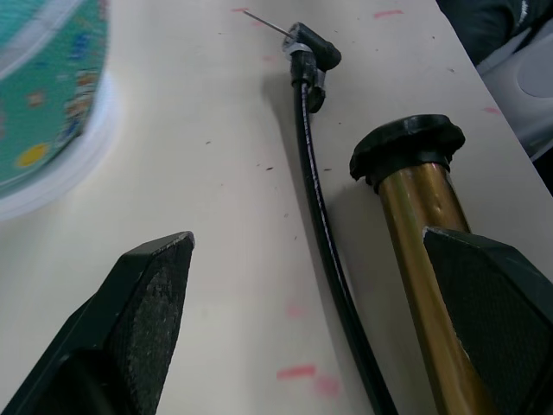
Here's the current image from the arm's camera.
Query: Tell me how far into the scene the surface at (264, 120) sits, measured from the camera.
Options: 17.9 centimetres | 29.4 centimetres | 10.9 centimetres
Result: 17.9 centimetres
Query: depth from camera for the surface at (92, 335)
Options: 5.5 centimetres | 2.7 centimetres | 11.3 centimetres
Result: 5.5 centimetres
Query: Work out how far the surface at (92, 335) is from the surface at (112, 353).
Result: 0.4 centimetres
